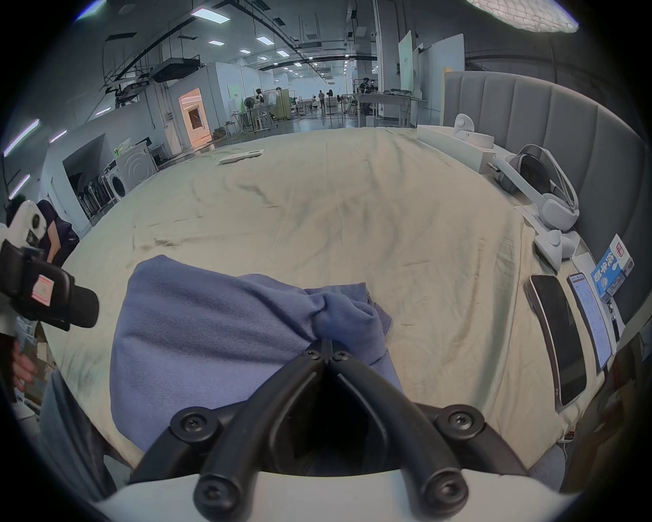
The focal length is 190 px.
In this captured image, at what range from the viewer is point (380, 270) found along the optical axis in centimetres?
18.5

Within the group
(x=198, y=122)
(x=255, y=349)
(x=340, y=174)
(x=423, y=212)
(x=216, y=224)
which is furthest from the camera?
(x=198, y=122)

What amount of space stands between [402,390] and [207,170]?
72.1 cm

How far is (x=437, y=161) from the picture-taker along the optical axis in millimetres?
396

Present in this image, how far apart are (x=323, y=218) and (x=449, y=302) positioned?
7.07 inches

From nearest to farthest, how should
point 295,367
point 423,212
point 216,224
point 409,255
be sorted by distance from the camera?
point 295,367 < point 409,255 < point 423,212 < point 216,224

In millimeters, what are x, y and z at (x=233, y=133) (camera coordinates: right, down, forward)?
(-2998, -4117, 4914)

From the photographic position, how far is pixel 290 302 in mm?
108

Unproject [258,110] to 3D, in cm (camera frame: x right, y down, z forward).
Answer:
(-211.6, -471.9, 461.8)

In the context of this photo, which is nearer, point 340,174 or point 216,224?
point 216,224

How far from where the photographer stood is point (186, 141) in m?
4.961

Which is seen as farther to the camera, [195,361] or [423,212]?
[423,212]

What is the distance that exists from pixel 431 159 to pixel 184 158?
244.30 inches

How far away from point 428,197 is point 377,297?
20.9 centimetres

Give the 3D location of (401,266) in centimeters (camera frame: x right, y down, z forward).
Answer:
(7.5, 0.5, 18.5)

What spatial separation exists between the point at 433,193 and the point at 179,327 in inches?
14.34

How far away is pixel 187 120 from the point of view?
4518mm

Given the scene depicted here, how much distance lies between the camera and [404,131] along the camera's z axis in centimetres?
69.6

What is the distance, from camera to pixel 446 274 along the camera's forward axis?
0.562ft

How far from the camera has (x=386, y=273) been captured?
0.180 meters

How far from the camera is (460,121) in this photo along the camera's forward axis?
1.240 ft

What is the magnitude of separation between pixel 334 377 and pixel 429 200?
0.953 ft
